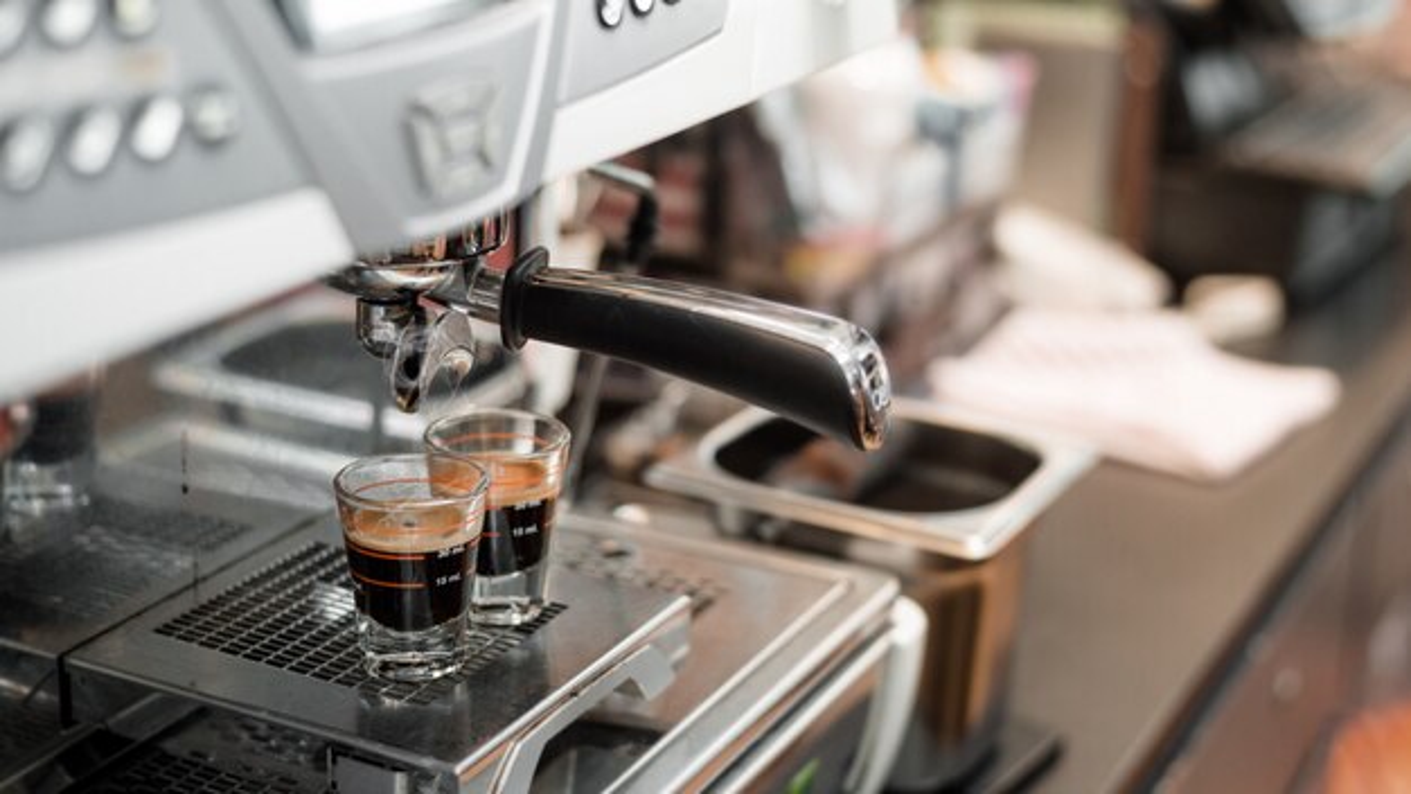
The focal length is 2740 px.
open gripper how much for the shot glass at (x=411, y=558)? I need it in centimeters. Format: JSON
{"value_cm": 3.9}
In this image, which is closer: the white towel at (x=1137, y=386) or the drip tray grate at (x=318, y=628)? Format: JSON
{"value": "drip tray grate"}
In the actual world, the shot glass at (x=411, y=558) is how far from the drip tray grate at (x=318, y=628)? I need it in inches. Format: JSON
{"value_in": 2.3}
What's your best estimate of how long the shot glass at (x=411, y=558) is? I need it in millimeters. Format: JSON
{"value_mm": 69}
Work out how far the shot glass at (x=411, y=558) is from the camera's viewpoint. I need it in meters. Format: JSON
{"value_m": 0.837}
